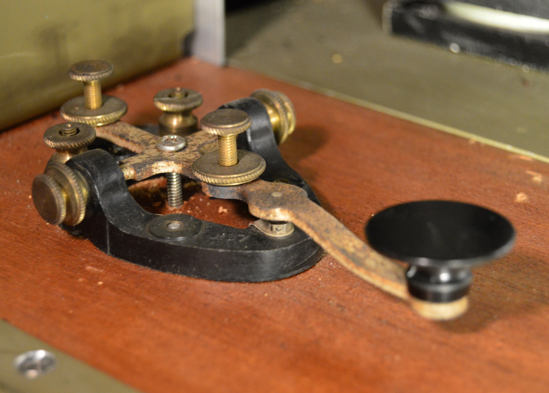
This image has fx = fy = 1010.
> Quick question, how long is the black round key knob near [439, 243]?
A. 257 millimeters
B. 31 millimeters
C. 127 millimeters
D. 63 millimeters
B
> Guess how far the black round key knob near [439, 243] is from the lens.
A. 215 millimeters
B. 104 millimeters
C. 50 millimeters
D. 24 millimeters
A
